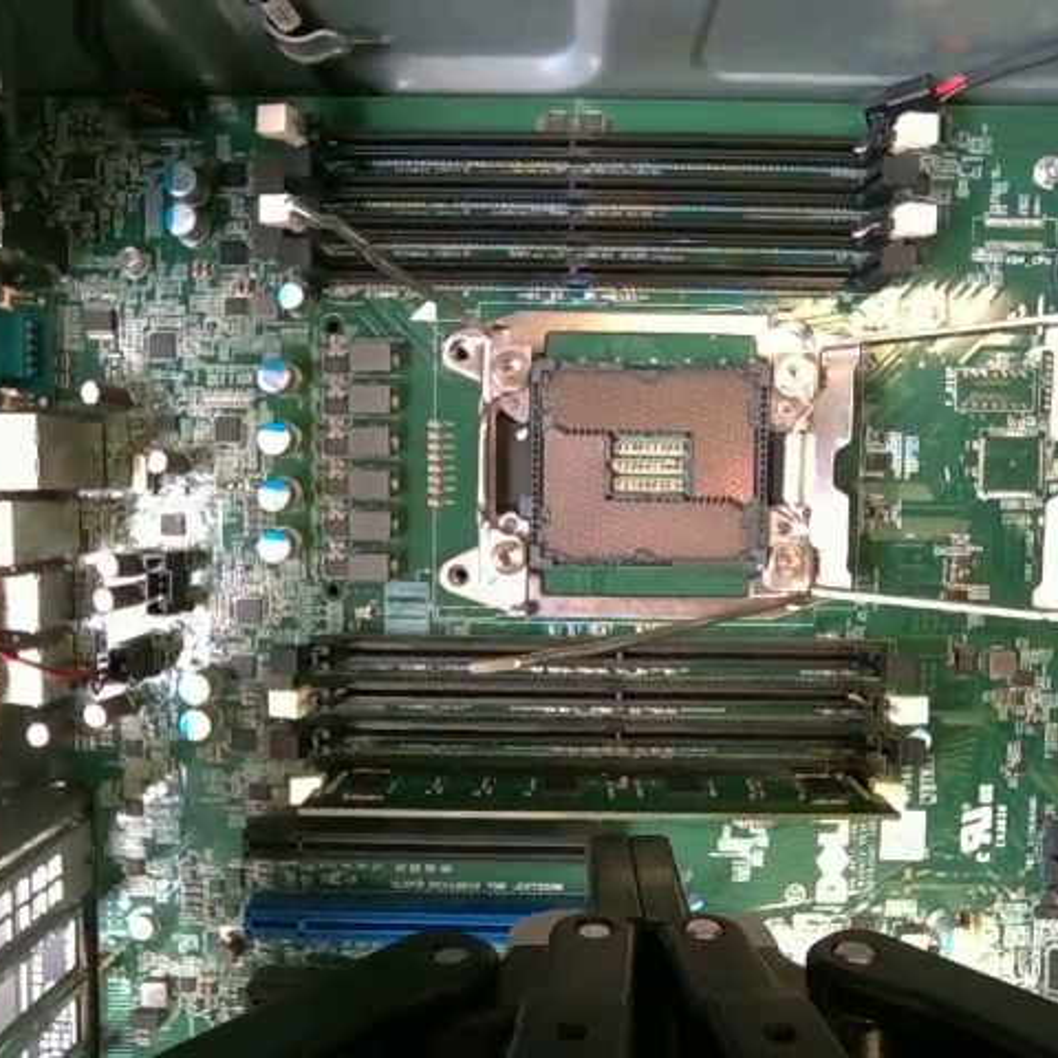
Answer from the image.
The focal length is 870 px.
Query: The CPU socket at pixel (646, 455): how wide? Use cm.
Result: 8.6cm
